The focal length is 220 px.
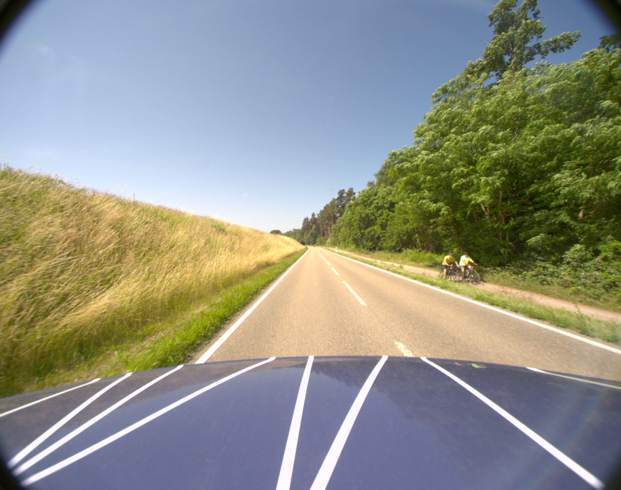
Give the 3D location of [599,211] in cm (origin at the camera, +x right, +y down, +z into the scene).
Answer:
(1263, -159, 956)

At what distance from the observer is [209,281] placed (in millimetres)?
9141

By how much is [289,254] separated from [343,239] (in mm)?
44857

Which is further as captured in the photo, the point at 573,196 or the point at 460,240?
the point at 460,240

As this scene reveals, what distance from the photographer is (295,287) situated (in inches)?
355

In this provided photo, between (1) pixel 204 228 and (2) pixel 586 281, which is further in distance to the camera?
(1) pixel 204 228

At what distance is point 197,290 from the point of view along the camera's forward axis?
23.3 ft

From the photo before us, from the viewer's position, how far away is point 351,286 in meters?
8.93

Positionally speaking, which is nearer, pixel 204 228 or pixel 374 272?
pixel 374 272

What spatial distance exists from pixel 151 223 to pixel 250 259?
589 cm

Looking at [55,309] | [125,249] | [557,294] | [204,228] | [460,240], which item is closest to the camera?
[55,309]

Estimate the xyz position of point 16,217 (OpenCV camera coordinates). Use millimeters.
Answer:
(-8230, -835, 6088)

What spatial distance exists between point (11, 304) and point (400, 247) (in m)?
33.5

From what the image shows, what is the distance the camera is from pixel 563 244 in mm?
10523

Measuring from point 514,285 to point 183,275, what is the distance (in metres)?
15.0

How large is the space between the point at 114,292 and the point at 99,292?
53cm

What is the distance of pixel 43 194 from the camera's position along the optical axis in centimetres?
709

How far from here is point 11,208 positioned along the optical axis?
6401mm

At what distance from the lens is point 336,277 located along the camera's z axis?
1131 cm

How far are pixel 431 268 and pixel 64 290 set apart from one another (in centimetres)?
2299

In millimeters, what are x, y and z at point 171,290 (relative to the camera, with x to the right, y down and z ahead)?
(-4187, 1280, 6498)

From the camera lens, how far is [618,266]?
336 inches

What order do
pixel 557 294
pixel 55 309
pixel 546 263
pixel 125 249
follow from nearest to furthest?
pixel 55 309
pixel 125 249
pixel 557 294
pixel 546 263
